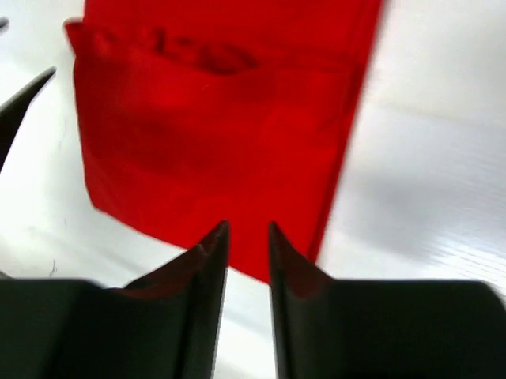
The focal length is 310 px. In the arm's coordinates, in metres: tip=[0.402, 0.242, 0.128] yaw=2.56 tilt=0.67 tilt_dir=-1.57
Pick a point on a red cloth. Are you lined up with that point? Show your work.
Red cloth: at (217, 104)
Where the gripper would land if it went straight down: (307, 172)
Gap right in the picture ≈ -0.077 m
Gap up in the picture ≈ 0.049 m
Picture right, in the arm's axes = (cos(yaw), sin(yaw)) = (cos(2.56), sin(2.56)) = (-0.836, 0.549)
Picture up, in the arm's axes = (-sin(yaw), cos(yaw)) = (-0.549, -0.836)
Move = gap right × picture right + gap up × picture up = -0.077 × (-0.836, 0.549) + 0.049 × (-0.549, -0.836) = (0.037, -0.083) m
New position = tip + move = (0.402, 0.242) + (0.037, -0.083) = (0.439, 0.159) m
Length of the move = √(0.037² + (-0.083)²) = 0.091 m
Lined up (within 0.02 m)? 0.091 ≥ 0.02, so no
